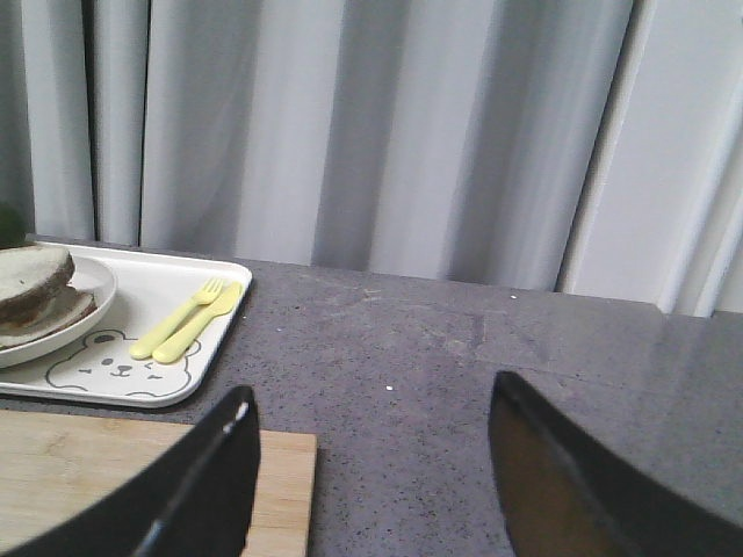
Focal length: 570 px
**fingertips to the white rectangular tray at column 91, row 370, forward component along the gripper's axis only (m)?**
Approx. 0.323 meters.

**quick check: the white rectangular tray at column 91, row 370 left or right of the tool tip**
Left.

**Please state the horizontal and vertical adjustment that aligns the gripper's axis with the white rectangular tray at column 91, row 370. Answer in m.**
Left by 0.238 meters and down by 0.182 meters.

